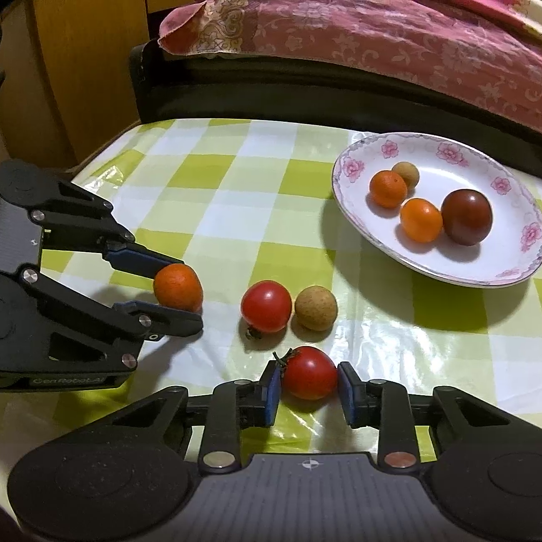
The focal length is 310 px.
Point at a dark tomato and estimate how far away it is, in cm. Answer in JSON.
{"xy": [311, 375], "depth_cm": 13.8}
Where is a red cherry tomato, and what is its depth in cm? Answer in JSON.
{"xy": [267, 299], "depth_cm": 17.0}
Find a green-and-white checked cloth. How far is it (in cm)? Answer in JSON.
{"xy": [234, 198], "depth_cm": 25.1}
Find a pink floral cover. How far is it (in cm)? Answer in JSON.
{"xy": [443, 48], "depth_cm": 22.0}
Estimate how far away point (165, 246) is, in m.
0.220
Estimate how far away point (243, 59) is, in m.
0.291
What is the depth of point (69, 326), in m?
0.103
